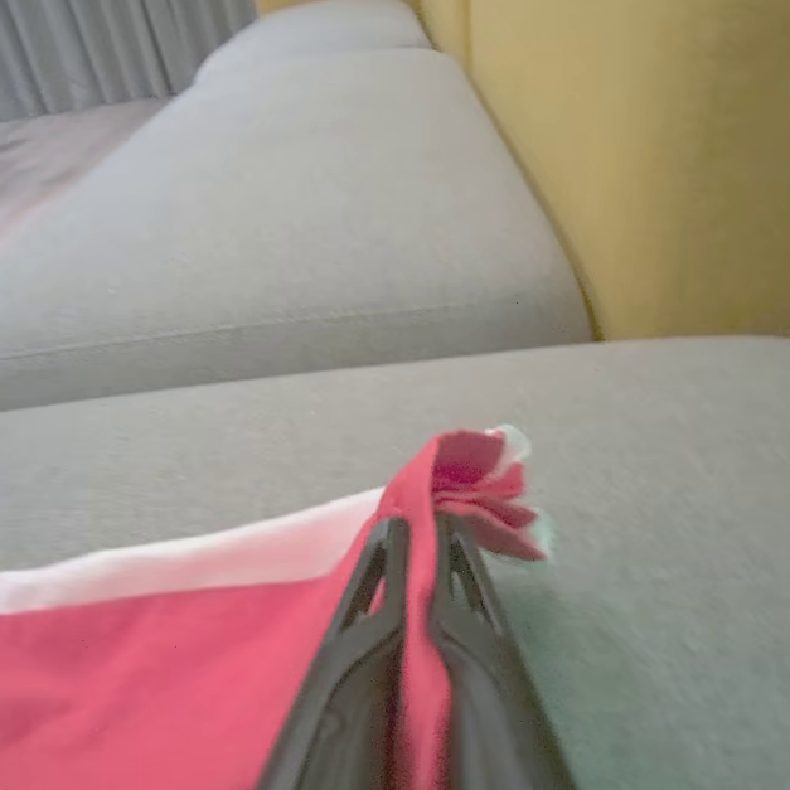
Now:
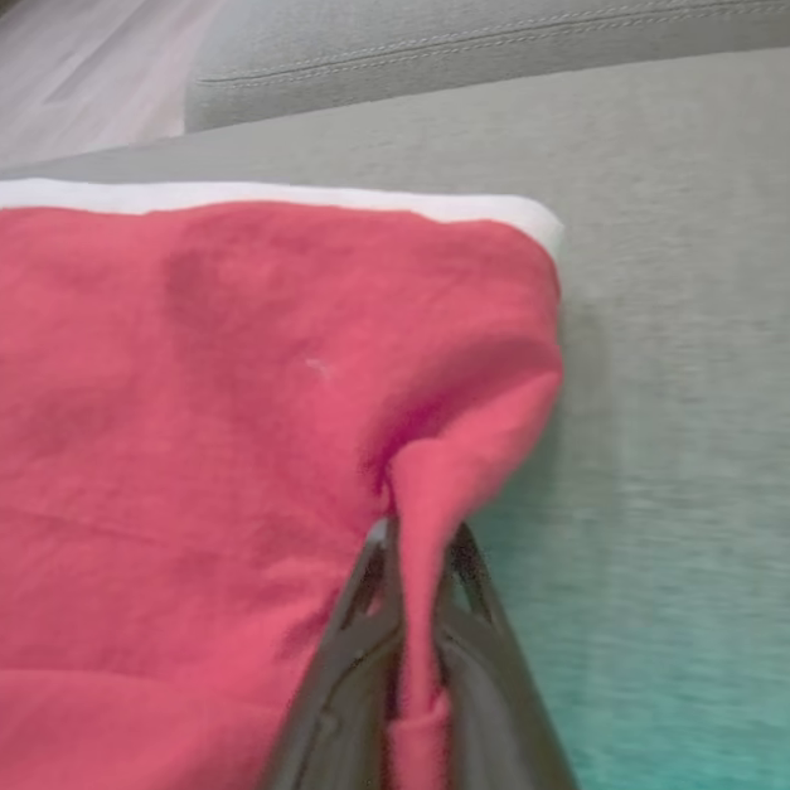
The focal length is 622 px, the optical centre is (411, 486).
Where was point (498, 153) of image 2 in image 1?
[107, 478]
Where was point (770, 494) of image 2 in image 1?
hidden
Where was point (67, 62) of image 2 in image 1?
out of view
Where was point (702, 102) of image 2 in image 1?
[255, 437]
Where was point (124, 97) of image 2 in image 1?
out of view
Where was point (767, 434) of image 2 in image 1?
hidden
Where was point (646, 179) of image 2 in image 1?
[195, 504]
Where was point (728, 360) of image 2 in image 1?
hidden
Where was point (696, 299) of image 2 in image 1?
hidden
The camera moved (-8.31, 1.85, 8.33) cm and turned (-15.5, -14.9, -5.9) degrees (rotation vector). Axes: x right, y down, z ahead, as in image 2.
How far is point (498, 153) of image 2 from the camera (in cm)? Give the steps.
Same point in image 1: (107, 478)
Lens distortion: small
Without the rotation = (107, 478) rotated by (15.5, 14.9, 5.9) degrees = (291, 290)
Shift in x = 291 − 498 = -207 px
Pixels from centre = 291 − 411 = -120 px
Depth = (focal length × move right − pixels from centre × move ahead) ÷ shift = (622 × (-8.31) − (-120) × 8.33) ÷ (-207) = (-5168.82 − (-999.6)) ÷ (-207) = -4169.22 ÷ (-207) = 20.1 cm
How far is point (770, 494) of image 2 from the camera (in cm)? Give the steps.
Same point in image 1: hidden, so can't triangulate
Estimated depth ≈ 11.2 cm
